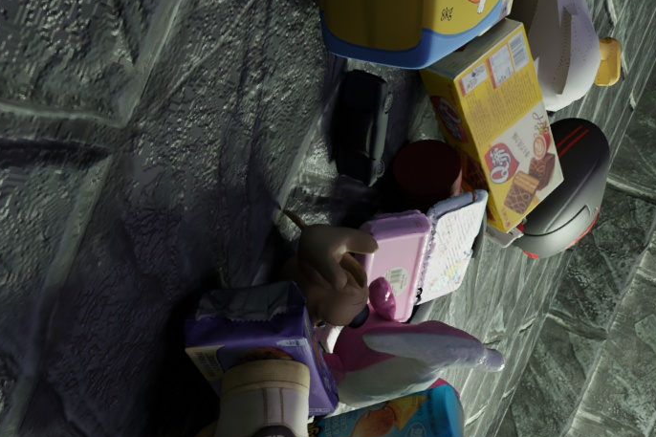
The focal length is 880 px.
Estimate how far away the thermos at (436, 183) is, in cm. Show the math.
Opposite edges: (393, 155), (482, 224)
Real size across the view ≈ 13.3 cm
Size in the image = sqrt((482 - 393)^2 + (224 - 155)^2) = 113 px
Distance = focal length * real size / size in the image = 880 * 13.3 / 113 = 103.6 cm
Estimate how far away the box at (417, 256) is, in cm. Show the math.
Opposite edges: (486, 192), (395, 318)
Real size across the view ≈ 17.5 cm
Size in the image = sqrt((486 - 395)^2 + (318 - 192)^2) = 155 px
Distance = focal length * real size / size in the image = 880 * 17.5 / 155 = 99.4 cm
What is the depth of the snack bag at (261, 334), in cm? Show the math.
Opposite edges: (185, 351), (321, 351)
Real size across the view ≈ 11.5 cm
Size in the image = 321 - 185 = 136 px
Distance = focal length * real size / size in the image = 880 * 11.5 / 136 = 74.4 cm
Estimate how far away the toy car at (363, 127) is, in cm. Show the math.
Opposite edges: (364, 70), (354, 180)
Real size across the view ≈ 9.9 cm
Size in the image = sqrt((364 - 354)^2 + (180 - 70)^2) = 110 px
Distance = focal length * real size / size in the image = 880 * 9.9 / 110 = 79.2 cm
